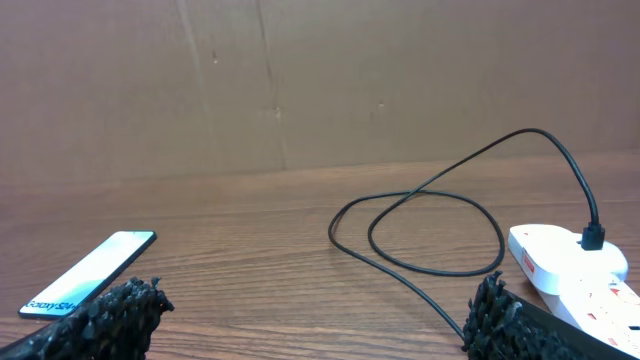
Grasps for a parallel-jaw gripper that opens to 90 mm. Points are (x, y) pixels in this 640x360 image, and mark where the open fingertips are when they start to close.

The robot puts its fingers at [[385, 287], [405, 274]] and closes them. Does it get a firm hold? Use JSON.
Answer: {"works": true}

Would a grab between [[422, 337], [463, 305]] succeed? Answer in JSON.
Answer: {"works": false, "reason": "off_balance"}

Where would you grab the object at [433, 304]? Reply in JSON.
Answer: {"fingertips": [[356, 273], [397, 270]]}

